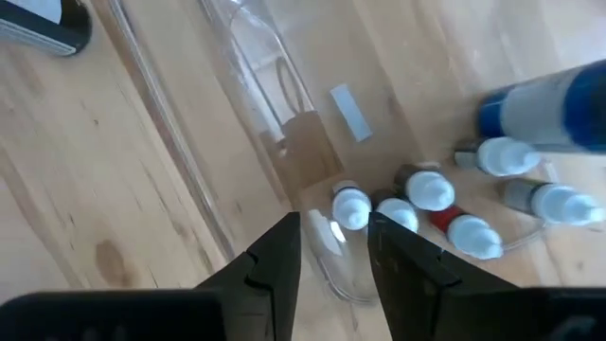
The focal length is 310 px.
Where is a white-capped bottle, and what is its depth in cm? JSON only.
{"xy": [550, 200], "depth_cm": 14.8}
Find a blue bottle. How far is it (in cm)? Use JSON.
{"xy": [545, 112], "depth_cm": 12.3}
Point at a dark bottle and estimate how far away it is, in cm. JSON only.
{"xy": [47, 24], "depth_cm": 14.6}
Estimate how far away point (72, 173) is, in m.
0.18
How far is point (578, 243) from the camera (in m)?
0.18
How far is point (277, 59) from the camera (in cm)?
17.3
